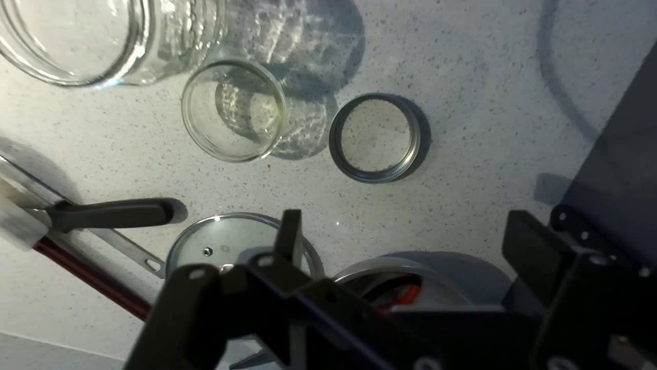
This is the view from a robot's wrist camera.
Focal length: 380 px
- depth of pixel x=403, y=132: 14.8 in.
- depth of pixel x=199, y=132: 14.4 in.
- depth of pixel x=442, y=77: 14.0 in.
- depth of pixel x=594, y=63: 13.8 in.
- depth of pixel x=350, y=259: 17.1 in.
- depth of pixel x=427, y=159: 15.3 in.
